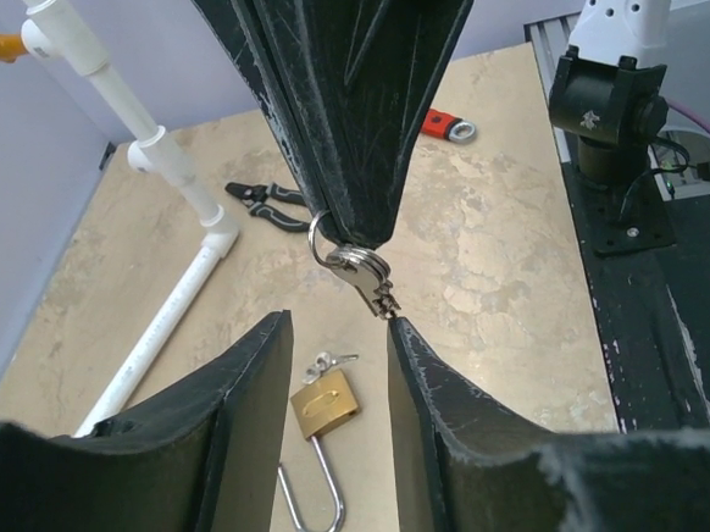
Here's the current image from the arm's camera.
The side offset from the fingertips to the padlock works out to 27 mm to the left.
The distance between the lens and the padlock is 473 mm.
